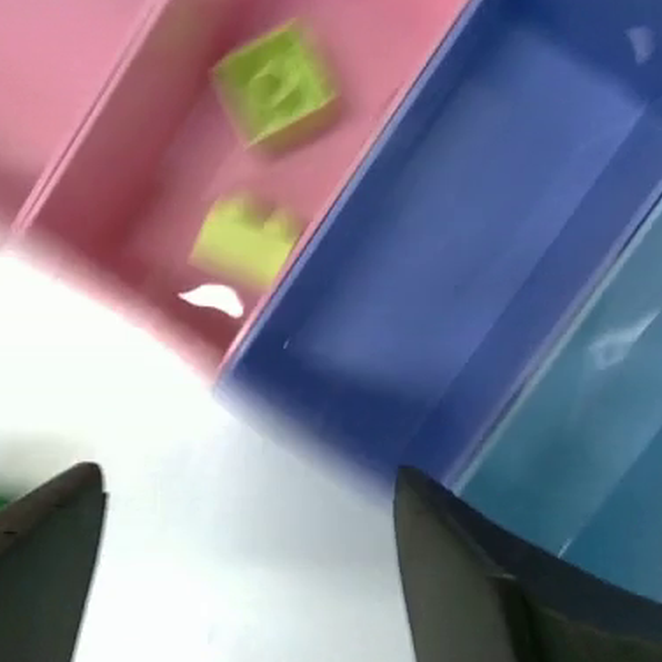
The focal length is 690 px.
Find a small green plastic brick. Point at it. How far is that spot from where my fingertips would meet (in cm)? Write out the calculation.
Where the fingertips would meet: at (245, 482), depth ≈ 14.9 cm
Small green plastic brick: at (275, 85), depth ≈ 23.9 cm
Forward = object depth - fingertip depth = 23.9 - 14.9 = 9.0 cm
Right of the fingertips ≈ 0.7 cm
Down from the fingertips ≈ -12.6 cm
Distance = sqrt(forward^2 + right^2 + down^2) = sqrt(9.0^2 + 0.7^2 + (-12.6)^2) = 15.5 cm
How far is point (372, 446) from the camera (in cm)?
26.7
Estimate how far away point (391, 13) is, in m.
0.251
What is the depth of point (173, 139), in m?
0.261
